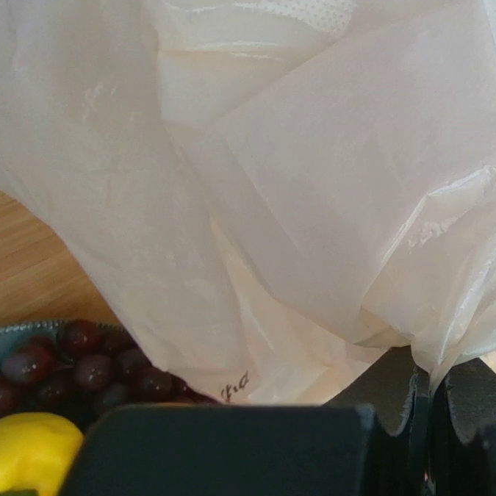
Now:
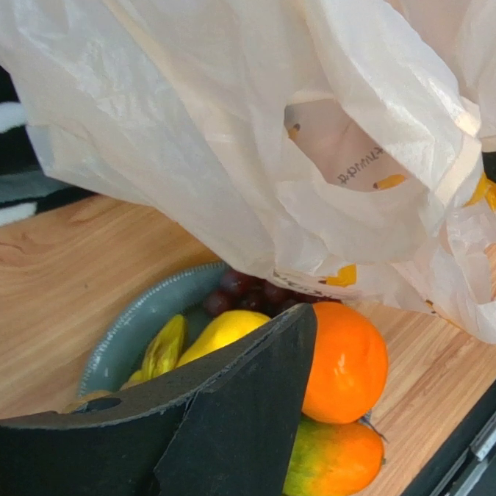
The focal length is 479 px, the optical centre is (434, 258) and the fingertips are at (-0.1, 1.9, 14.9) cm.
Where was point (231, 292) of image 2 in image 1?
[19, 383]
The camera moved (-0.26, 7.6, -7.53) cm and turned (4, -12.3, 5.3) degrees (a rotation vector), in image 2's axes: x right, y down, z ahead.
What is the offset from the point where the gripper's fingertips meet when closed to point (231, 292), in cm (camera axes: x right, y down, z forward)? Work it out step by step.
Match in image 1: (19, 383)
Lens distortion: small
With the camera's turn undone = (19, 383) rotated by (-4, 12.3, -5.3) degrees = (179, 429)
Parallax in y = 429 − 292 = 137 px
Pixels from centre = 429 − 258 = 171 px
Depth = (focal length × move down − pixels from centre × move ahead) ÷ parallax = (479 × 7.6 − 171 × (-7.53)) ÷ 137 = (3640.4 − (-1287.63)) ÷ 137 = 4928.03 ÷ 137 = 36.0 cm
Right of the camera = (x − centre x) × depth ÷ focal length = (231 − 434) × 36.0 ÷ 479 = -15.3 cm
Down from the camera = (y − centre y) × depth ÷ focal length = (292 − 258) × 36.0 ÷ 479 = 2.6 cm
Offset = (right, down, depth) − fingertips = (-15.3, 2.6, 36.0) − (-0.1, 1.9, 14.9) = (-15.2, 0.7, 21.1) cm
Would closing now pinch that exact spot? no
